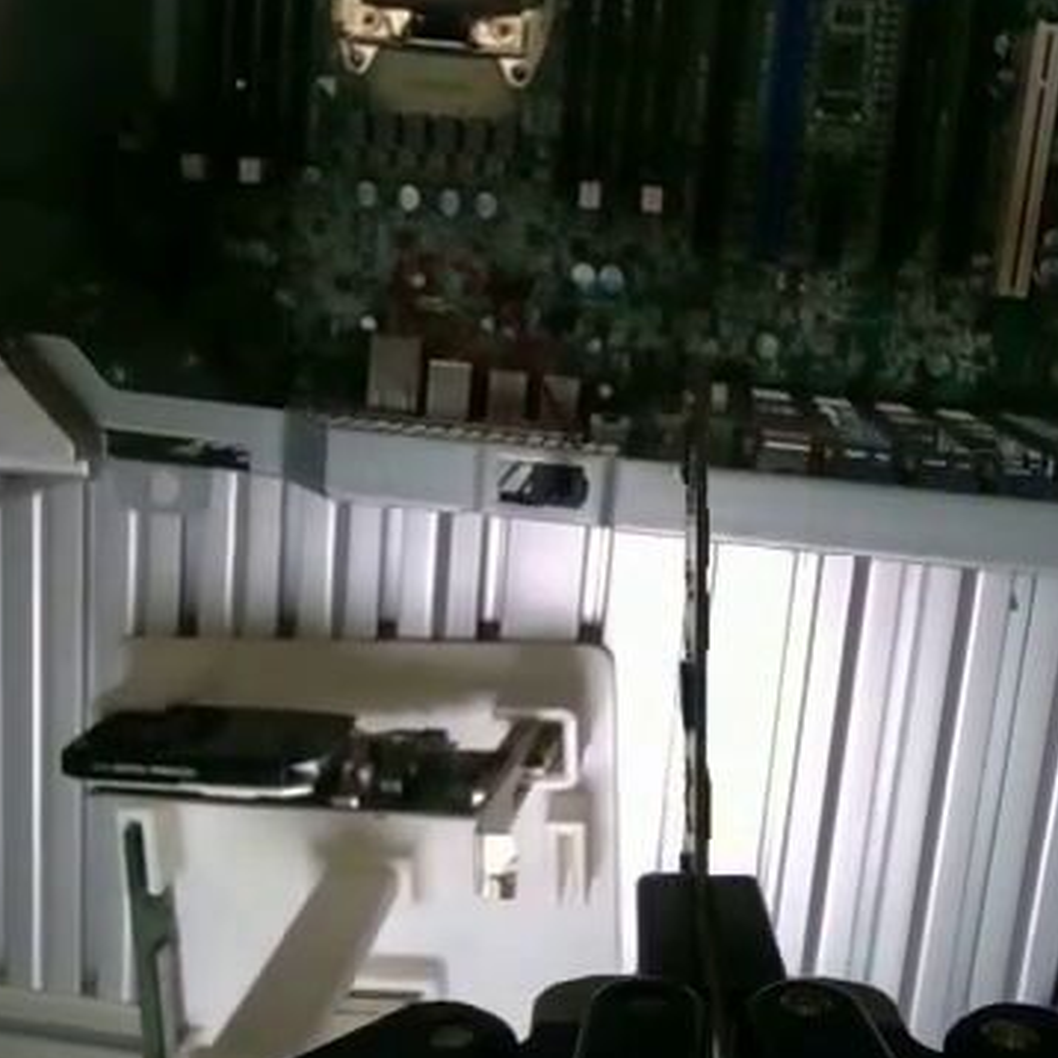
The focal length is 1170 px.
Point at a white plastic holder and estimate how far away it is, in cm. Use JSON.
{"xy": [323, 920], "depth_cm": 42.1}
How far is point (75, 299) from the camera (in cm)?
34.7
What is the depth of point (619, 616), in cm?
44.1
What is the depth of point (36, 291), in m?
0.322
